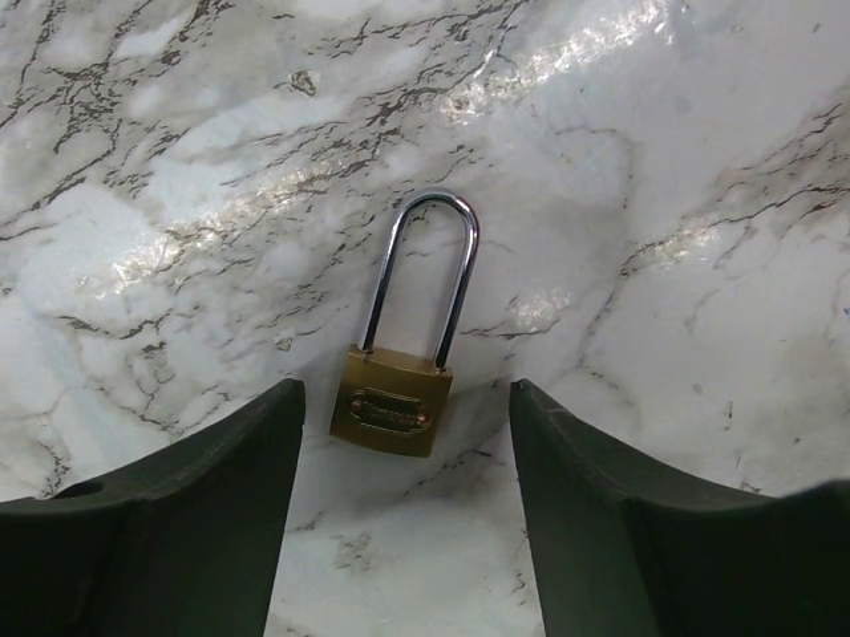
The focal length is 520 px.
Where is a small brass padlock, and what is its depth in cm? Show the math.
Location: (393, 392)
Opposite edges: (379, 450), (444, 189)
Span in pixels = √((444 - 379)² + (450 - 189)²) = 269 px
Real span ≈ 7.7 cm
Depth = focal length · real span / span in pixels = 520 · 7.7 / 269 = 14.9 cm
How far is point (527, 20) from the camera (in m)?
0.13
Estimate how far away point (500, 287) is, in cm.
14.8
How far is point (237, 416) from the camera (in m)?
0.11
